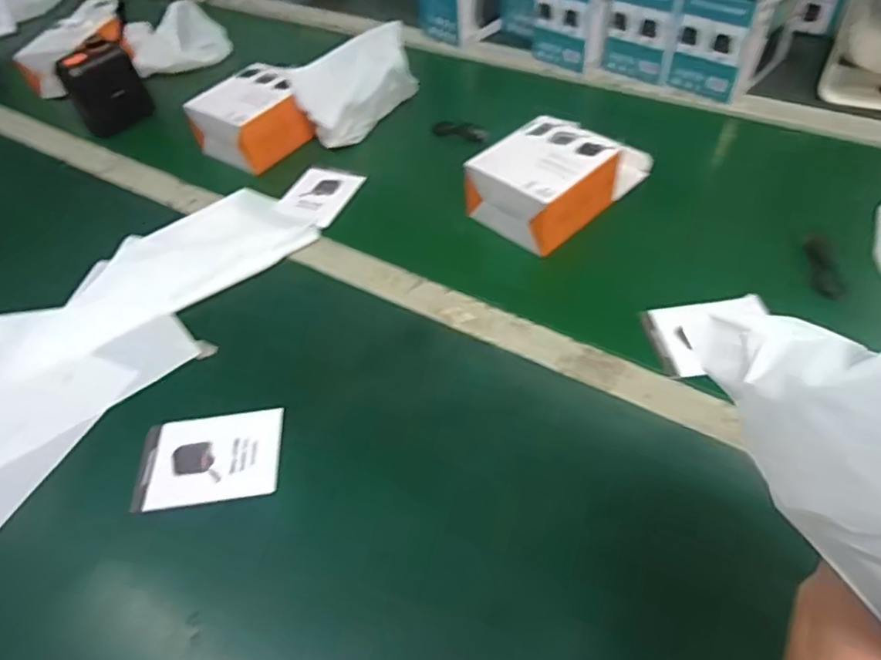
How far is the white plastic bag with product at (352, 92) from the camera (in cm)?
71.8
